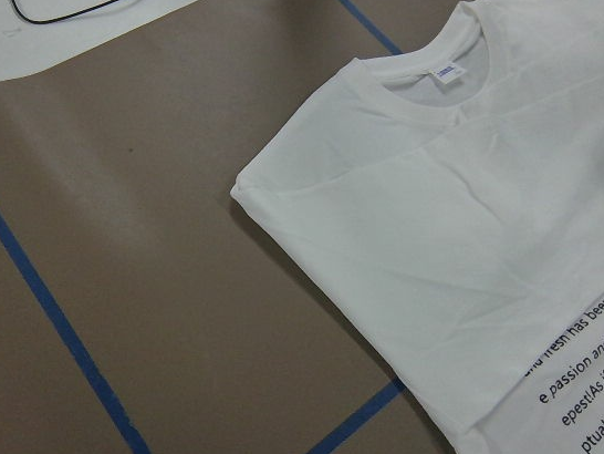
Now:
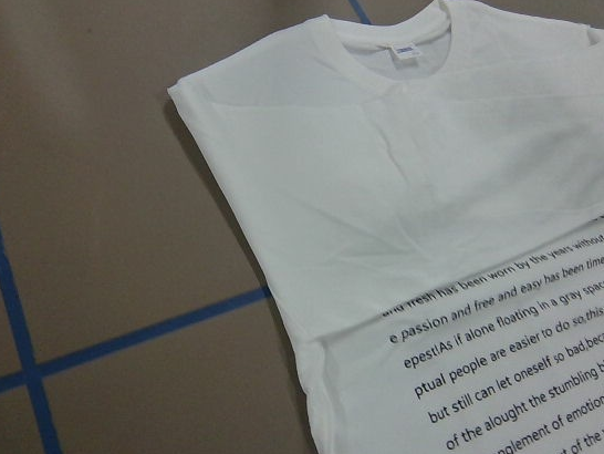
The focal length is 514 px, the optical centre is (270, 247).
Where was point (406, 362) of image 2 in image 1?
[564, 419]
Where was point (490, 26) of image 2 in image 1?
[520, 16]
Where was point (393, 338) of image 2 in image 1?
[543, 397]
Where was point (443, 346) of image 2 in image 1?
[593, 389]
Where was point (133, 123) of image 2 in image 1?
[207, 242]
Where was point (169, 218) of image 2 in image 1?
[278, 336]
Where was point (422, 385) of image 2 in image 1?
[587, 439]
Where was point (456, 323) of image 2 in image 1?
[599, 361]
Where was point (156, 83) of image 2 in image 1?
[214, 187]
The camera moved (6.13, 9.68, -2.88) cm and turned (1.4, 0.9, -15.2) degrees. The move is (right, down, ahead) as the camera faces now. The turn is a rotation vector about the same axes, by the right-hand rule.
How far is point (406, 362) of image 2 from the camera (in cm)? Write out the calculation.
Match in image 1: (564, 419)
Lens distortion: small
Corrected for the turn = (564, 419) rotated by (-1.4, -0.9, 15.2) degrees = (499, 502)
Parallax in y = 502 - 362 = 140 px
Pixels from centre = 502 - 247 = 255 px
Depth = (focal length * move down - pixels from centre * move ahead) / parallax = (514 * 9.68 - 255 * (-2.88)) / 140 = (4975.52 - (-734.4)) / 140 = 5709.92 / 140 = 40.8 cm
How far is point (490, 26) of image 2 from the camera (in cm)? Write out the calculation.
Match in image 1: (520, 16)
Lens distortion: small
Corrected for the turn = (520, 16) rotated by (-1.4, -0.9, 15.2) degrees = (557, 104)
Parallax in y = 104 - 26 = 78 px
Pixels from centre = 104 - 247 = -143 px
Depth = (focal length * move down - pixels from centre * move ahead) / parallax = (514 * 9.68 - (-143) * (-2.88)) / 78 = (4975.52 - 411.84) / 78 = 4563.68 / 78 = 58.5 cm
